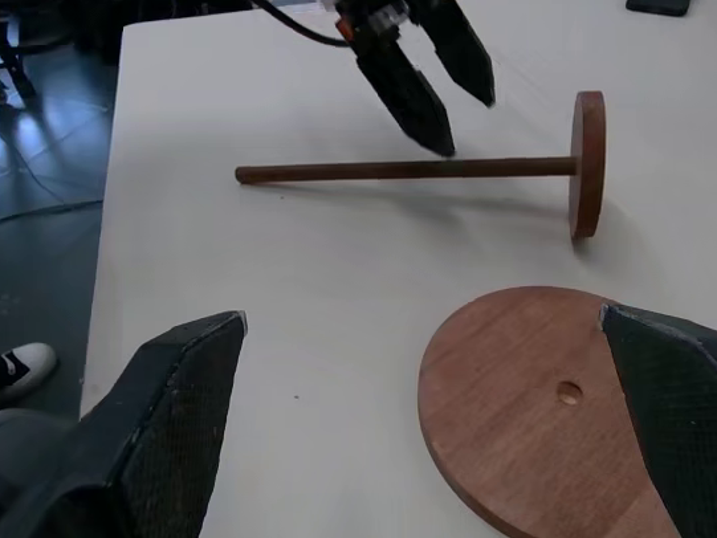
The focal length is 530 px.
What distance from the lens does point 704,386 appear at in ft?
0.229

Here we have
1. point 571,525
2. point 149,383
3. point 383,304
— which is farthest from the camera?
point 383,304

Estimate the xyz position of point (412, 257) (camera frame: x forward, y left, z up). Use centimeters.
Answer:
(32.1, -3.3, 0.7)

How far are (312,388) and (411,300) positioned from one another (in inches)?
3.07

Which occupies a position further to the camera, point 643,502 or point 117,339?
point 117,339

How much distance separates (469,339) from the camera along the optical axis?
0.862ft

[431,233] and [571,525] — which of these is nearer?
[571,525]

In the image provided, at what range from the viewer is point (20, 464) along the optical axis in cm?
38.0

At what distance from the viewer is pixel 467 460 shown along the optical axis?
0.217m

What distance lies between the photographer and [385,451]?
0.232m

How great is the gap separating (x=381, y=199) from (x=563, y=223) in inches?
4.86

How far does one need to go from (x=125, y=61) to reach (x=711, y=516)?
616 millimetres

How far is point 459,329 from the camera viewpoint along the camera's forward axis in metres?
0.267

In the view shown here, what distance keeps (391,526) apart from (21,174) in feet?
5.893

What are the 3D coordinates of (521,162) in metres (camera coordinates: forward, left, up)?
(0.329, -0.103, 0.067)

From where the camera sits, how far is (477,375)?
0.247m

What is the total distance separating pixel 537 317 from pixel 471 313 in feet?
0.113

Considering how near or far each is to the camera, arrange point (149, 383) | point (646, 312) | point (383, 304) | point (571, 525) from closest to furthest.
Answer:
point (149, 383)
point (646, 312)
point (571, 525)
point (383, 304)

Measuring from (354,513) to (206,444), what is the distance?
0.504 feet

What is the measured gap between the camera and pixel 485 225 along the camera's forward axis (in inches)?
13.44

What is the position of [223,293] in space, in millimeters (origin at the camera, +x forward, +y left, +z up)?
(305, 78, -14)

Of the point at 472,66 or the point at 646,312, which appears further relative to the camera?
the point at 472,66

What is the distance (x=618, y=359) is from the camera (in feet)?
0.312
